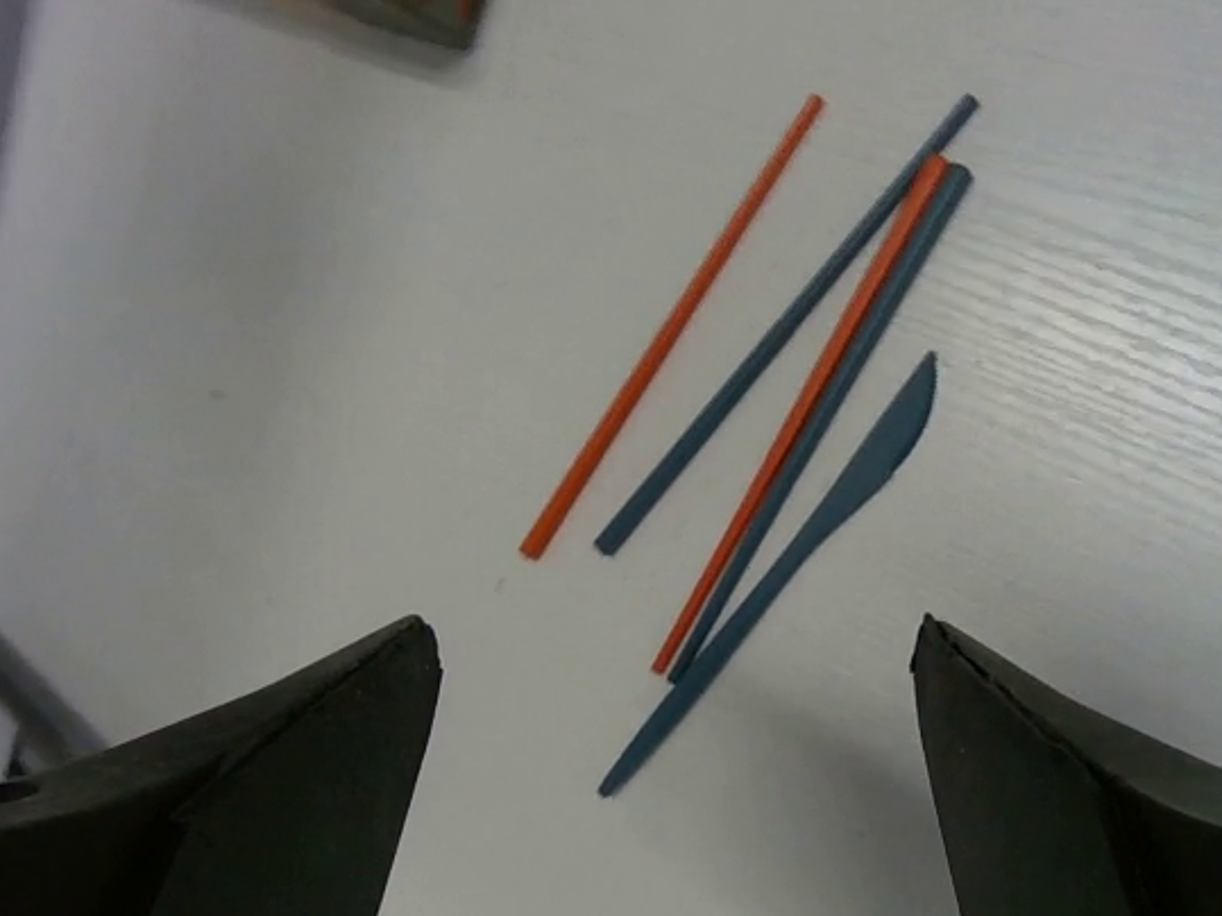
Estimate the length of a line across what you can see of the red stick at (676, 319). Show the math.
Real span ≈ 18.7 cm
Edge pixels: (527, 556), (817, 96)
Span in the image = √((817 − 527)² + (556 − 96)²) = 544 px
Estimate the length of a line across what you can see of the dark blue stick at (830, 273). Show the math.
Real span ≈ 18.6 cm
Edge pixels: (601, 551), (973, 100)
Span in the image = √((973 − 601)² + (551 − 100)²) = 585 px
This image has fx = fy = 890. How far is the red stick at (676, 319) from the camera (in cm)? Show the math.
Distance = focal length × real span / span in the image = 890 × 18.7 / 544 = 30.6 cm
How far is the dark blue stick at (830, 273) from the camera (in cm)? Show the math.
Distance = focal length × real span / span in the image = 890 × 18.6 / 585 = 28.3 cm
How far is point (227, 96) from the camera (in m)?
0.425
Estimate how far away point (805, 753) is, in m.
0.287
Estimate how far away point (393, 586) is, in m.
0.373
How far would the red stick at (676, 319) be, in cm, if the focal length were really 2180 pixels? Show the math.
Distance = focal length × real span / span in the image = 2180 × 18.7 / 544 = 74.9 cm
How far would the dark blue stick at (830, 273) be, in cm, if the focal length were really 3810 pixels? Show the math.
Distance = focal length × real span / span in the image = 3810 × 18.6 / 585 = 121.1 cm
